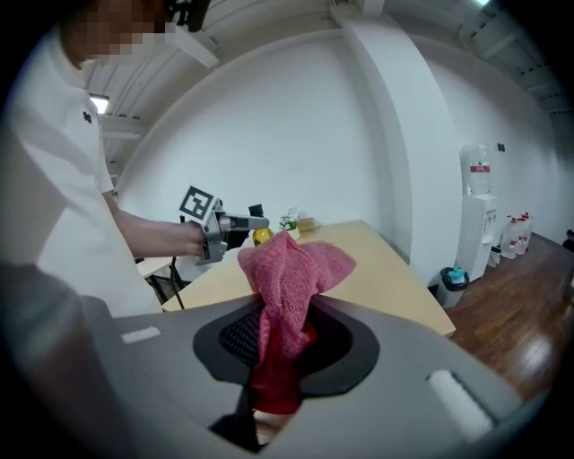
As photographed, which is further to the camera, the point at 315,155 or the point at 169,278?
the point at 169,278

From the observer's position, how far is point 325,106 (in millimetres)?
861

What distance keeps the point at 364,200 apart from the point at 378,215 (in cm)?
17.9

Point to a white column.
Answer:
[404, 134]

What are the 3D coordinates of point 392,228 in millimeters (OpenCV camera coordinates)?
(903, 13, 1006)

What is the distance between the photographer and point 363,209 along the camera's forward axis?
103.0cm

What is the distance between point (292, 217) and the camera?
90.9 cm

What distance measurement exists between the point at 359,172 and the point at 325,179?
280mm

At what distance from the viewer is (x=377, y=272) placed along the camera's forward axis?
1.332 feet

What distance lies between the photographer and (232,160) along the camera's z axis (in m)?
1.167

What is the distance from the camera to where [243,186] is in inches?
47.98

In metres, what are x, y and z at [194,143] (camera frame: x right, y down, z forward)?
(-1.062, -0.938, 1.208)

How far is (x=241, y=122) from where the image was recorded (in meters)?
1.042

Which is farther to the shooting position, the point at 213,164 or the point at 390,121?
the point at 213,164

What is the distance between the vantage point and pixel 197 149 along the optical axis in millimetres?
1216

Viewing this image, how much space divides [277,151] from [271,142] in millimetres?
101

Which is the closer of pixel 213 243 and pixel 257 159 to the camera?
pixel 213 243

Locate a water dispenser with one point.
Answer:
(478, 215)

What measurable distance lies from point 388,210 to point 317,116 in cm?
96.8
